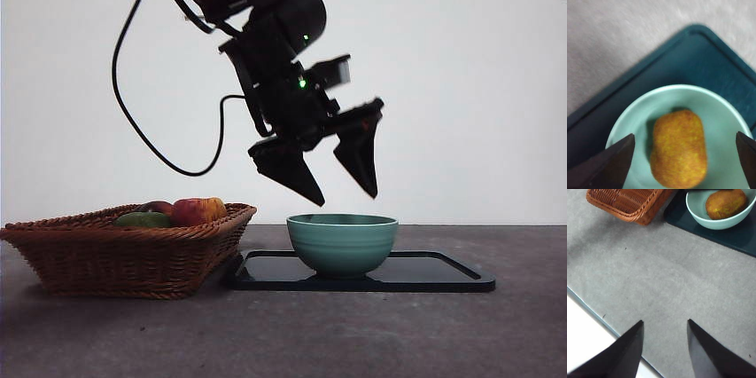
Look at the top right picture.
- find the forward offset of the brown kiwifruit at (679, 148) from the fingertips along the gripper's axis
In centimeters, please.
- 2.6 centimetres.
- how to center the jaws on the brown kiwifruit at (679, 148)? left or right, up or down, how much
In centimeters, please.
- 0.7 centimetres left and 2.9 centimetres down in the end effector's frame.
